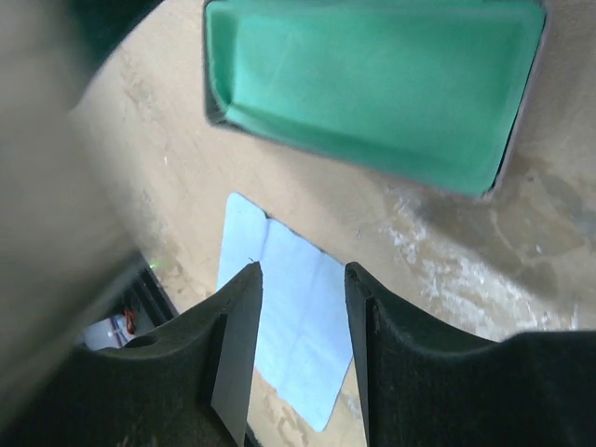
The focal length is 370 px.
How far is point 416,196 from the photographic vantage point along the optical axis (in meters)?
0.171

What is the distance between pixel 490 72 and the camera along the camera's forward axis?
13.4 cm

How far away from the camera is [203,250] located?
32.2 cm

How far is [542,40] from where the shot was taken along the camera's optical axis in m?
0.125

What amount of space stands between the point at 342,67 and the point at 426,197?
0.073 m

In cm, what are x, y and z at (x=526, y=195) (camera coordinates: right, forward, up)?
(8.6, 13.9, 1.3)

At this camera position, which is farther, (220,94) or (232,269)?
(232,269)

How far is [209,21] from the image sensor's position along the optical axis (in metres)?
0.196

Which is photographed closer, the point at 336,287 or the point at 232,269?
the point at 336,287

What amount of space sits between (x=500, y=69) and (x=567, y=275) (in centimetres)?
8.0

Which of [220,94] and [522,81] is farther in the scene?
[220,94]

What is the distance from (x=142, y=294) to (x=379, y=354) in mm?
404

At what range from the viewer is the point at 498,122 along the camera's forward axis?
137mm

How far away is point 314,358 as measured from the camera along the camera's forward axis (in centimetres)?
24.8

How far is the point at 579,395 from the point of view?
31mm

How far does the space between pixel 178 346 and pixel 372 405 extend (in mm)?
59

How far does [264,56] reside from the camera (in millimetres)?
199

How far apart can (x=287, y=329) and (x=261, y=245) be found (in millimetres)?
63

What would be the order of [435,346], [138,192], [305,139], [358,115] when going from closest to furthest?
1. [435,346]
2. [358,115]
3. [305,139]
4. [138,192]

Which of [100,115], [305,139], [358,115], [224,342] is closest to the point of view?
[224,342]

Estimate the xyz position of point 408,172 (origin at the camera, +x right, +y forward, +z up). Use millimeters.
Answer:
(47, 164, 25)

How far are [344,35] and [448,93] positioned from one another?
0.057 metres

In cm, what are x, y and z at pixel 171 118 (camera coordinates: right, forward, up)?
(-11.3, 31.0, 9.4)
